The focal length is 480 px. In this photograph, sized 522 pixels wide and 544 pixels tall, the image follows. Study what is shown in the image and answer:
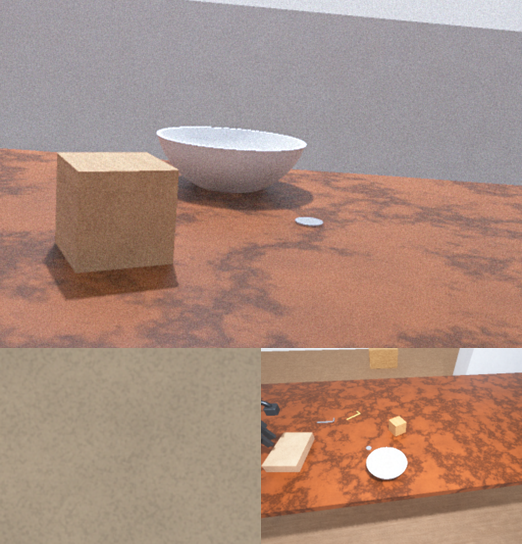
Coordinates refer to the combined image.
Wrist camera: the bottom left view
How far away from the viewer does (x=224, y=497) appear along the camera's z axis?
16.1 cm

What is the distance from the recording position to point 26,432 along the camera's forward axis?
17.1 cm

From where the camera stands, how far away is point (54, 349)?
0.550ft

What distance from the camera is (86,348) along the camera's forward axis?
0.166 metres

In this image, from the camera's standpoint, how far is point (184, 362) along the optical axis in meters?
0.161
